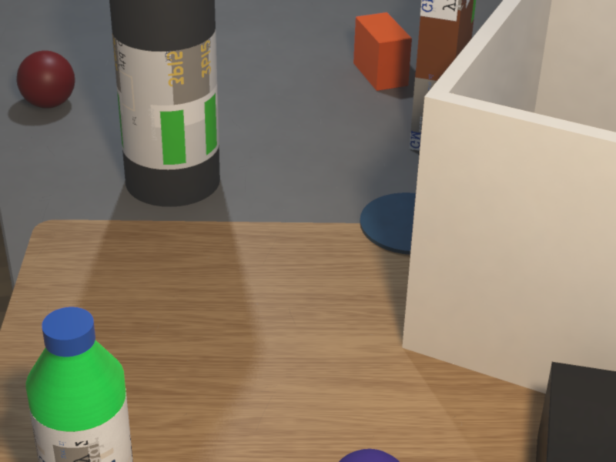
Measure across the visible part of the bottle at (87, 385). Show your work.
Physical size: about 5.8 cm
Endpoints: (26, 391), (124, 382)
Size in pixels = sqrt((124 - 26)^2 + (391 - 382)^2) = 98 px
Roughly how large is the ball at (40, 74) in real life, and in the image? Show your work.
Physical size: about 5.7 cm
Endpoints: (25, 58), (66, 100)
Size in pixels = sqrt((66 - 25)^2 + (100 - 58)^2) = 59 px
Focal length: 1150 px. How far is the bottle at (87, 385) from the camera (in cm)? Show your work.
Distance = focal length * physical size / size in pixels = 1150 * 5.8 / 98 = 68.1 cm
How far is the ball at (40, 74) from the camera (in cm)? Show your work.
Distance = focal length * physical size / size in pixels = 1150 * 5.7 / 59 = 111.1 cm
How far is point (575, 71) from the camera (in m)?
1.015
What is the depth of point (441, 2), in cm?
102.5
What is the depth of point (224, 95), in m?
1.203
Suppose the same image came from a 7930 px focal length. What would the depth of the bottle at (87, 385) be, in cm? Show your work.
Distance = focal length * physical size / size in pixels = 7930 * 5.8 / 98 = 469.3 cm
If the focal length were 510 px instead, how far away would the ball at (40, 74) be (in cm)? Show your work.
Distance = focal length * physical size / size in pixels = 510 * 5.7 / 59 = 49.3 cm
